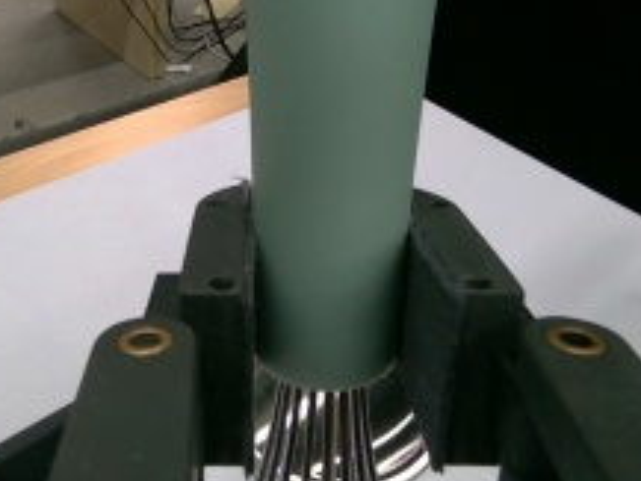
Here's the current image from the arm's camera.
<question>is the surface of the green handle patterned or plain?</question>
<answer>plain and smooth</answer>
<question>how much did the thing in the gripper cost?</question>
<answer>can't tell from the photo</answer>
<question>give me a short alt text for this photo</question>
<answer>gripper holding a green-handled whisk</answer>
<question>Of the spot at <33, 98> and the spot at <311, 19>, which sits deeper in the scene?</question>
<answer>The spot at <33, 98></answer>
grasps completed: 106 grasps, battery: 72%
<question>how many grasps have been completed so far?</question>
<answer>106 grasps have been completed.</answer>
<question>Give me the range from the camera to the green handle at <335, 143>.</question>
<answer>About 77 millimeters</answer>
